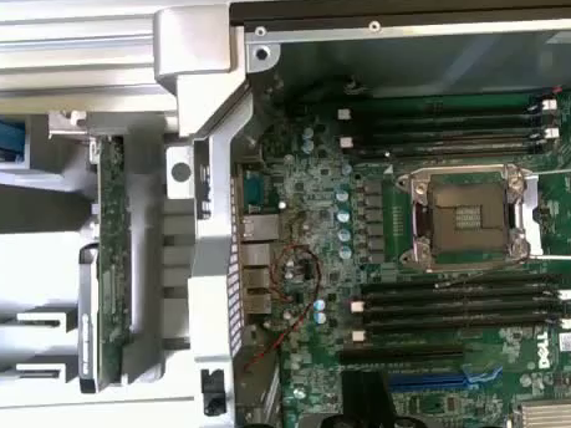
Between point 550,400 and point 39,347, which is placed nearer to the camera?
point 550,400

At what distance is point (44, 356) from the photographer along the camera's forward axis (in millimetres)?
382

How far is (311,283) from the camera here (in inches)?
14.25

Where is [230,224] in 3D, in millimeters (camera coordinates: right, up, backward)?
(-25, -5, -229)

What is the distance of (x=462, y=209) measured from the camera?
1.157ft

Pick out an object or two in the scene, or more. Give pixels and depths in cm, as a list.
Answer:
- grey plastic parts holder [147,306]: 38.3 cm
- green motherboard [324,207]: 36.2 cm
- silver-framed processor socket [467,219]: 35.2 cm

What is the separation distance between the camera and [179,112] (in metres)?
0.223

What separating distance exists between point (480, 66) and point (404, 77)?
0.159 feet

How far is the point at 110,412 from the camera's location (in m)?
0.391

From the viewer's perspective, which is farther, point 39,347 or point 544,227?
point 39,347

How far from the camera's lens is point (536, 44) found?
25.1cm

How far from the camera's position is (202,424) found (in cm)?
21.3

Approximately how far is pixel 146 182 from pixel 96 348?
133 millimetres

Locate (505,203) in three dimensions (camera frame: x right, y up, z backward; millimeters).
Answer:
(162, 8, -349)

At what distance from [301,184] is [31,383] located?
0.851 feet

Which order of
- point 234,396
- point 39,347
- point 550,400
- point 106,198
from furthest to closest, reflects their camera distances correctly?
point 39,347, point 550,400, point 106,198, point 234,396

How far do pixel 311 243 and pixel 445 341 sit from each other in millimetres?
122

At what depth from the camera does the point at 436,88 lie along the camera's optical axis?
0.344 meters
